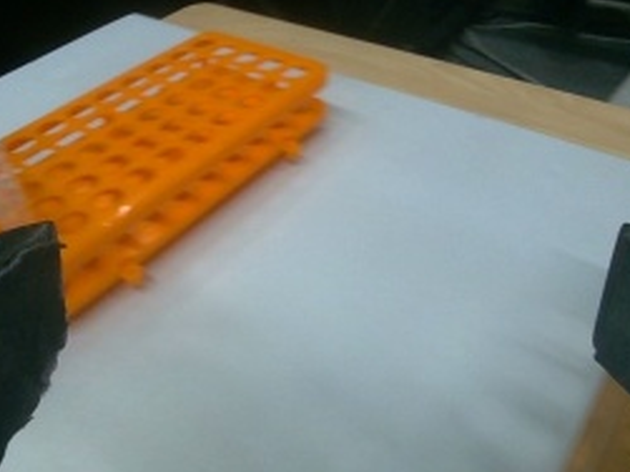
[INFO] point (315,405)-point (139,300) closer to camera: Point (315,405).
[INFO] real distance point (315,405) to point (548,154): 9.0 inches.
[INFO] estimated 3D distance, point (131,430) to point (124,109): 8.0 inches.
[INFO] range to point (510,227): 12.4 inches.
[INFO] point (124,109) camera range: 13.5 inches.
